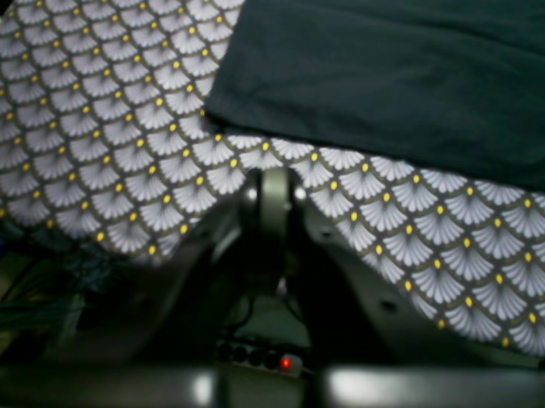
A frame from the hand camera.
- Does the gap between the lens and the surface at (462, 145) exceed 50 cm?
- no
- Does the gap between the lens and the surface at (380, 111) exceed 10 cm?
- yes
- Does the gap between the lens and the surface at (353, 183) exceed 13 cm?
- yes
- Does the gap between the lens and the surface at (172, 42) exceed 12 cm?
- yes
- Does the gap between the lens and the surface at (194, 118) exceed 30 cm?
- no
